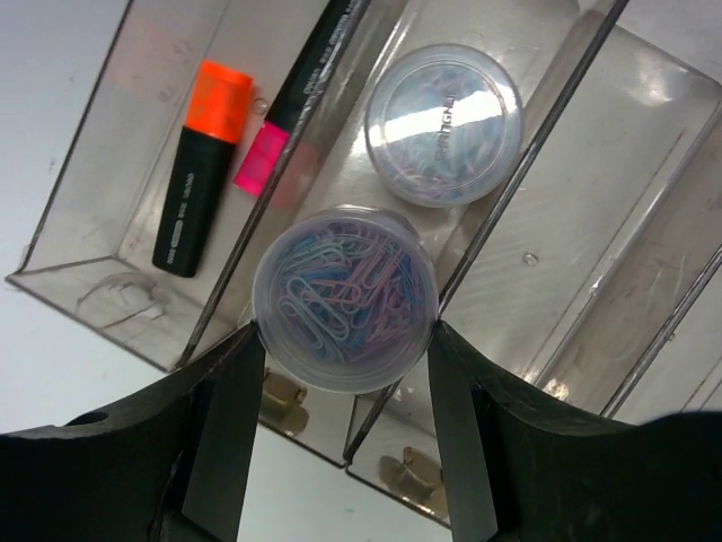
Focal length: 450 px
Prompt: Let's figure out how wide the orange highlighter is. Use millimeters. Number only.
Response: 26

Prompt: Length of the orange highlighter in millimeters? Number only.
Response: 103

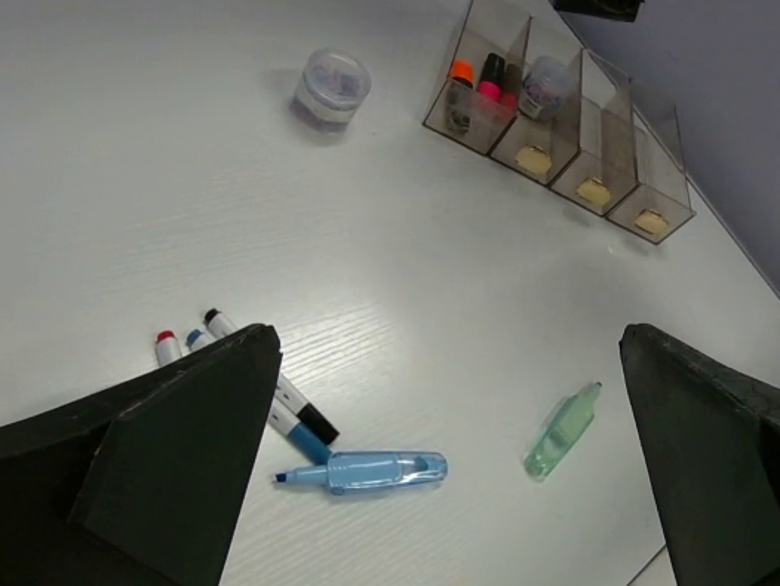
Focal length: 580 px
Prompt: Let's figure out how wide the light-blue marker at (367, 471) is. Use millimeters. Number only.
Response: 25

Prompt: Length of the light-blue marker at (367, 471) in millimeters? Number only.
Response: 117

